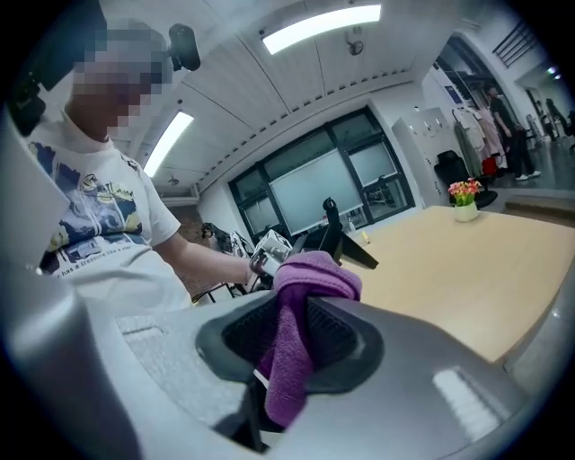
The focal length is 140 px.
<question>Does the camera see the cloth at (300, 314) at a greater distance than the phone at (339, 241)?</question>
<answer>no</answer>
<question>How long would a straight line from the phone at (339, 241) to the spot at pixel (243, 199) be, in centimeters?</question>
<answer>About 320.6 centimeters.</answer>
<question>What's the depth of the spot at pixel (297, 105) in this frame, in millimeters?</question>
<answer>The spot at pixel (297, 105) sits about 1835 millimeters away.</answer>
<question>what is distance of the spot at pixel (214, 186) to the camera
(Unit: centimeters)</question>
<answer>It's roughly 282.6 centimeters from the lens.</answer>
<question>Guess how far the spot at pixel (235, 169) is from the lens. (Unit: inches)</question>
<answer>Around 103.6 inches.</answer>
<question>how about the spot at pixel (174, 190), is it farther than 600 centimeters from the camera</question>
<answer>no</answer>
